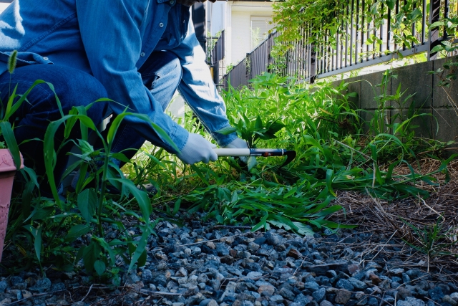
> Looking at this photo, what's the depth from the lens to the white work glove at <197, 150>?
1.719 m
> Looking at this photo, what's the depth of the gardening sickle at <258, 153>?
1.927 m
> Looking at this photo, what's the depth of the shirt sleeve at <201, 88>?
2.076 m
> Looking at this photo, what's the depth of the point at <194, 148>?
1.716 m
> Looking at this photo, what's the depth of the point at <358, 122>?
2.609 m
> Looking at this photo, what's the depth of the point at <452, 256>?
1.444 m
